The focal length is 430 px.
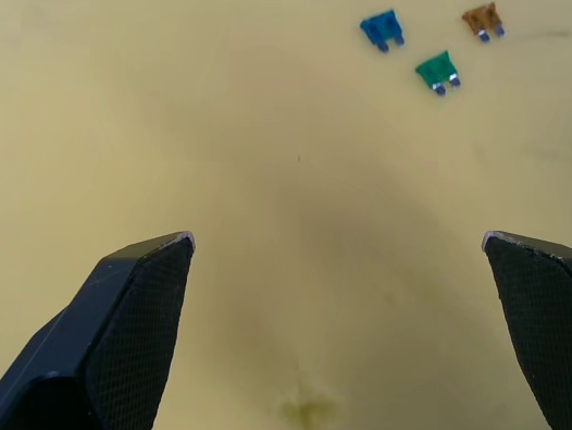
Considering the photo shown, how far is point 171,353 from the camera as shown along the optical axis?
3.51 inches

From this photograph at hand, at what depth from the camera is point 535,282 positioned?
0.264 feet

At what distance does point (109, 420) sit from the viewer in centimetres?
6.3

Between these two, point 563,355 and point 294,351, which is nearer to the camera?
point 563,355

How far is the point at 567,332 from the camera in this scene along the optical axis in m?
0.070

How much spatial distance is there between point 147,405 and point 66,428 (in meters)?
0.017

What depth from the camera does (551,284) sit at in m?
0.075

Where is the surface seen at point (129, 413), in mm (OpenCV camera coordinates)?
(-25, 31, 69)

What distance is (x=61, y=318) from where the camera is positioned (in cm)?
6.4

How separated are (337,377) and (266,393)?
0.026 metres

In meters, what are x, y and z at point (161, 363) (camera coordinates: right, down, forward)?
(-0.024, 0.028, 0.082)

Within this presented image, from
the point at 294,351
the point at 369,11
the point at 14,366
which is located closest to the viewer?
the point at 14,366

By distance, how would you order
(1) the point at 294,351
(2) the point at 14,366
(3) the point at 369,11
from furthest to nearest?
(3) the point at 369,11
(1) the point at 294,351
(2) the point at 14,366

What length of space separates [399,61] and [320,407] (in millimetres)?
161

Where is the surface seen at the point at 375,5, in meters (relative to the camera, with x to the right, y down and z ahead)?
(0.046, -0.108, 0.217)

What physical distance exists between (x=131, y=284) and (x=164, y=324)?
18 millimetres

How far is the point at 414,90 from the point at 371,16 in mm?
47

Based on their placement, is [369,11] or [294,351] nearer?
[294,351]

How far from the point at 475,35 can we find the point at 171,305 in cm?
20.8

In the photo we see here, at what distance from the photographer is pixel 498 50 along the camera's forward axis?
21.3 centimetres

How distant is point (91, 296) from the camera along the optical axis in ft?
0.220

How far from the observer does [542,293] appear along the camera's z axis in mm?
78
